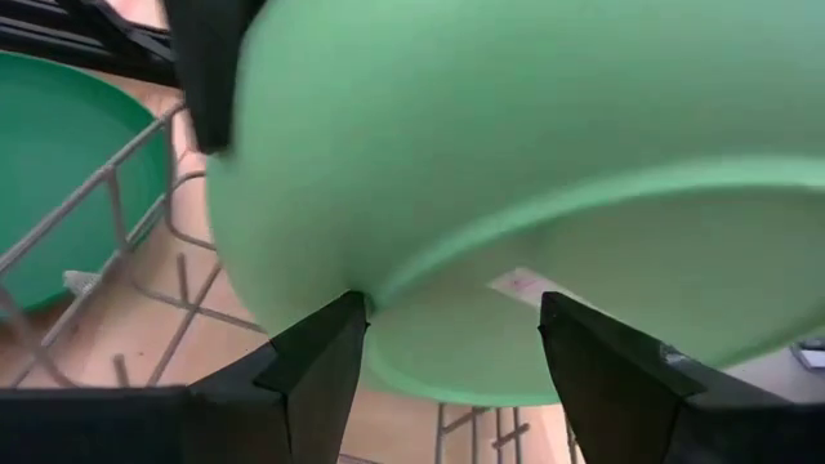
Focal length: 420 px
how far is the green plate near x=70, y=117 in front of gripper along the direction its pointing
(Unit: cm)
The green plate near x=70, y=117 is 25.0 centimeters ahead.
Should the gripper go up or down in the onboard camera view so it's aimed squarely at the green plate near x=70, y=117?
The answer is up.
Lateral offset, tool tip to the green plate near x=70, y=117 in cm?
29.1 centimeters to the left, more or less.
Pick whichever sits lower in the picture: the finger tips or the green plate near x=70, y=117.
In the picture, the finger tips appear lower than the green plate near x=70, y=117.
